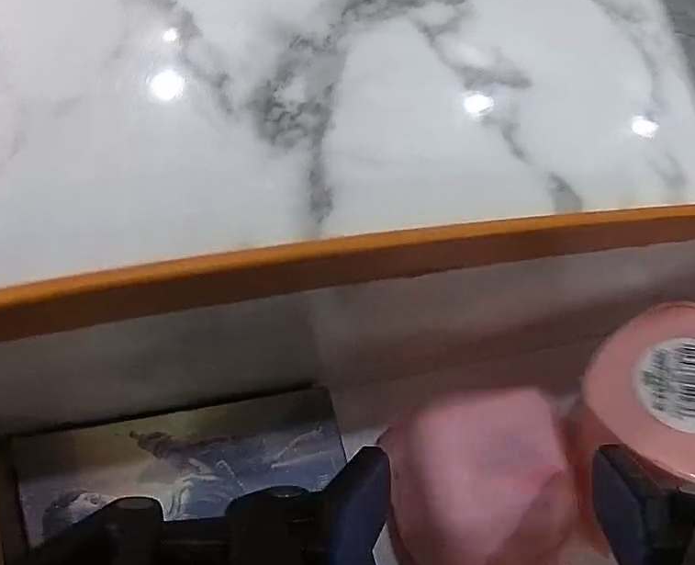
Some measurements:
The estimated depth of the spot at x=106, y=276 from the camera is 3.4 in.
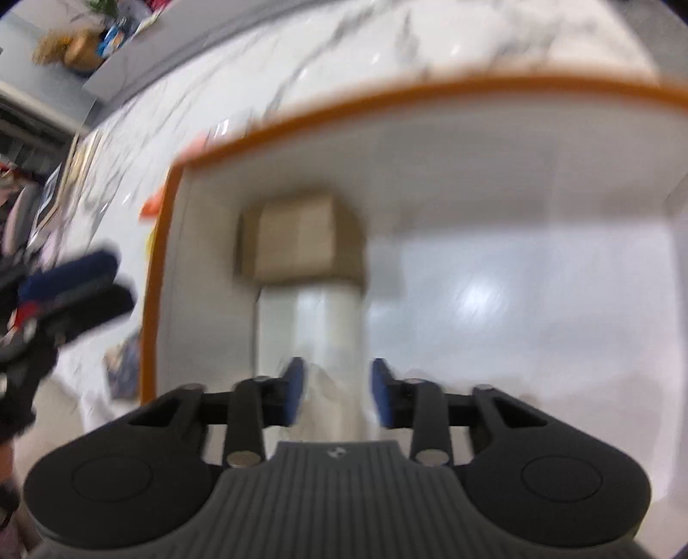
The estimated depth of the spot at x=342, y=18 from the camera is 11.7 in.
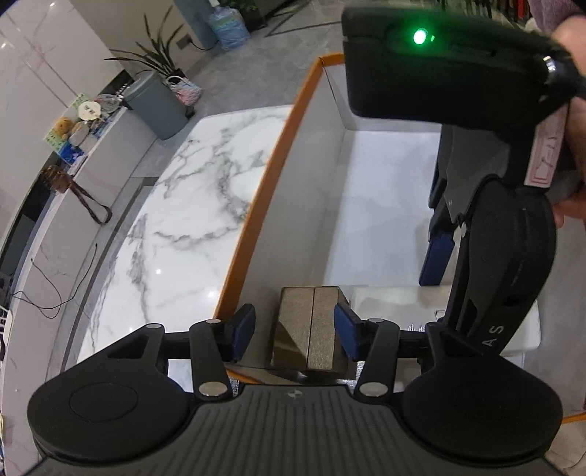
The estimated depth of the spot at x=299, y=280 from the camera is 9.2 in.
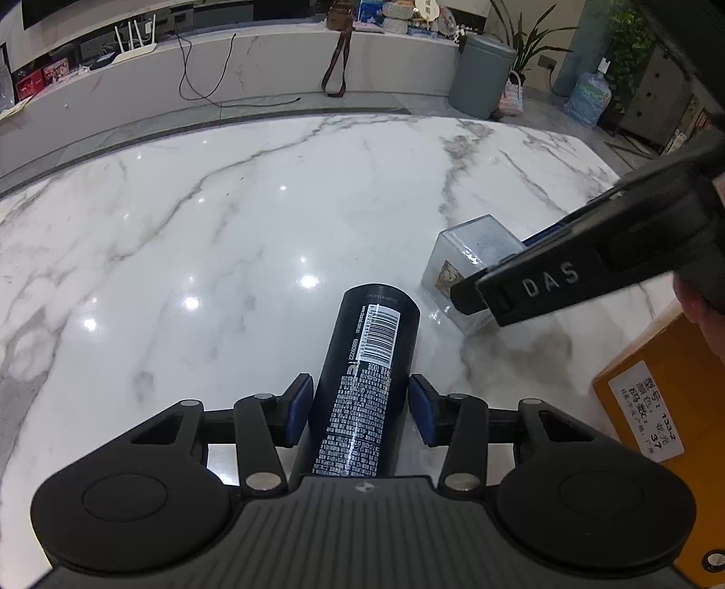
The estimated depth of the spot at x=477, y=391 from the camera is 7.2 in.
